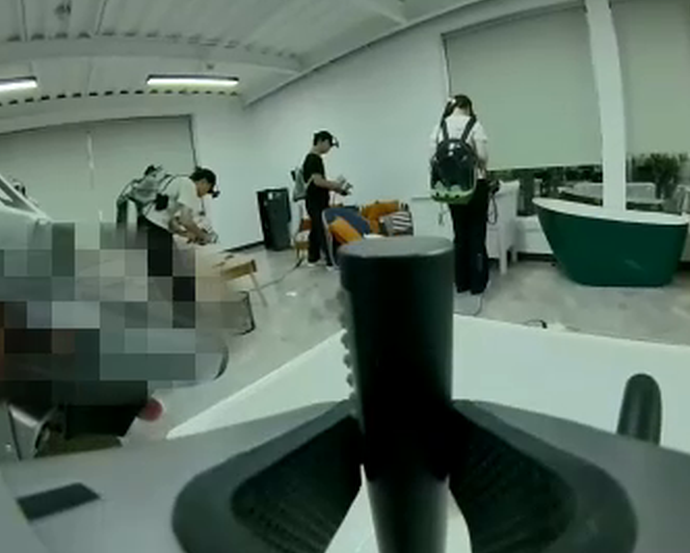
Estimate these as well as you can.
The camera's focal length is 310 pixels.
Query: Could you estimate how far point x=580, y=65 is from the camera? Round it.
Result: It's roughly 1.9 m from the lens.
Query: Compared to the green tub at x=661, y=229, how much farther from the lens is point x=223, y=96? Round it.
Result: Approximately 3.3 m.
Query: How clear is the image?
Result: Rather soft, with a pixelated patch at the left
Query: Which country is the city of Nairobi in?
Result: Kenya
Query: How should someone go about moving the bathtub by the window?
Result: Have two or more people lift it from underneath at both ends, keeping it level.
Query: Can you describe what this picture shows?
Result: Three people, at least two of them wearing backpacks, stand around a bright white room with a bathtub and some furniture, seen from behind a dark gripper close to the camera.
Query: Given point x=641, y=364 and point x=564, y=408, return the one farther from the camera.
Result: Point x=564, y=408 is the farther one.
